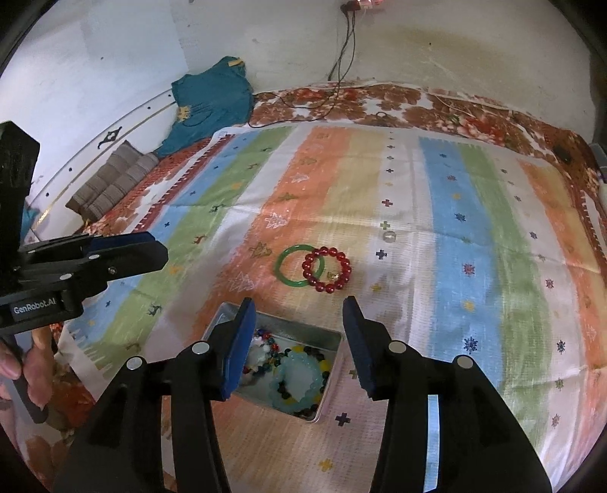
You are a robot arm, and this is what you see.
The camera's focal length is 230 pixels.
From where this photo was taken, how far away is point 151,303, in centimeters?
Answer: 33.4
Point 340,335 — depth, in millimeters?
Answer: 204
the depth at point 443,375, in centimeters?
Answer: 6.4
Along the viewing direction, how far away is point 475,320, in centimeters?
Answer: 23.6
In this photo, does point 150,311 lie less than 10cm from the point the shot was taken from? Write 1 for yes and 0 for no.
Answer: 0
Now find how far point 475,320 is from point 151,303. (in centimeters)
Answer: 50.1
